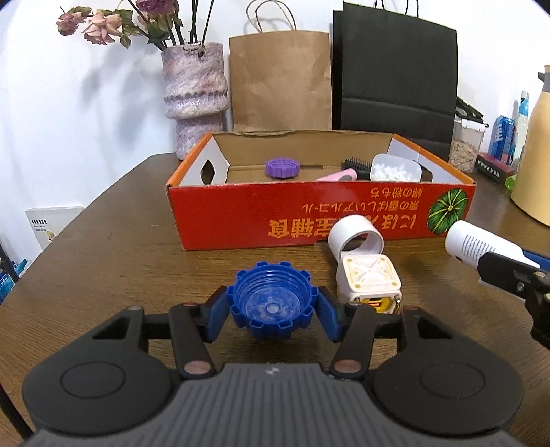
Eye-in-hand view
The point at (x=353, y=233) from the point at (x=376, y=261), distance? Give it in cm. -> 3.1 cm
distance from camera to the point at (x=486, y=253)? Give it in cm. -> 11.9 cm
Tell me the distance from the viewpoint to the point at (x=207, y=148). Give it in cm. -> 35.1 cm
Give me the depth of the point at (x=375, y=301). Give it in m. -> 0.165 m
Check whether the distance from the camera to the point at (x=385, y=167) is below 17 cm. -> No
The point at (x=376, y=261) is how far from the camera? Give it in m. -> 0.183 m
